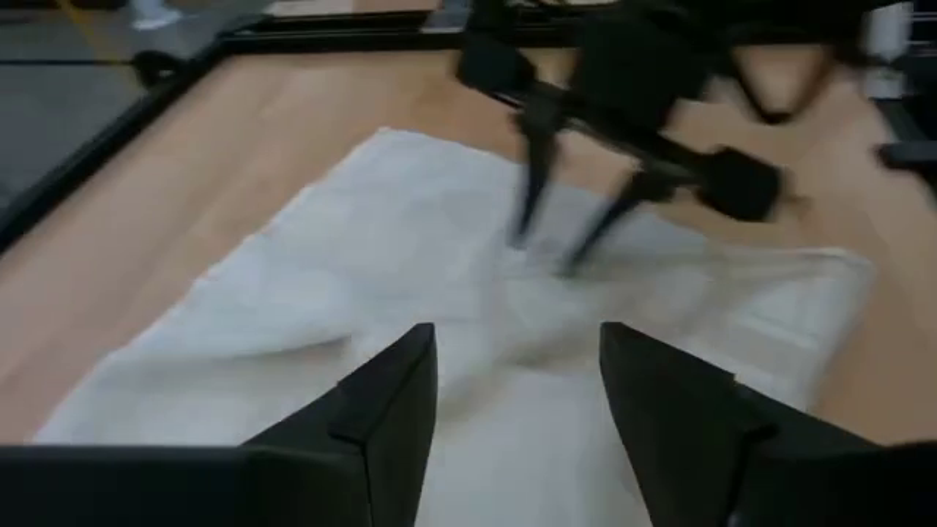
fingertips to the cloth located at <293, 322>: 25 cm
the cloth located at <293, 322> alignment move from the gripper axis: left 13 cm, then down 9 cm
